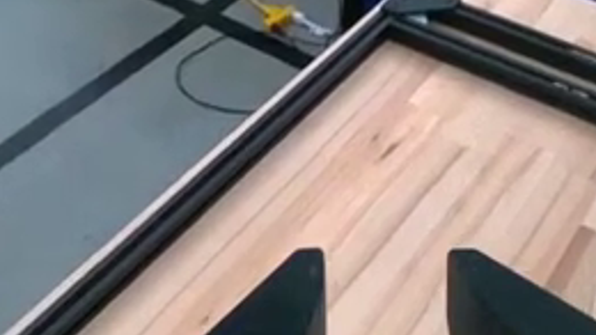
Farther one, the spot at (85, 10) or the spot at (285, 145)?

the spot at (85, 10)

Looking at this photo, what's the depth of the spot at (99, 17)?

226 cm

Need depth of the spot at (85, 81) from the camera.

204 cm

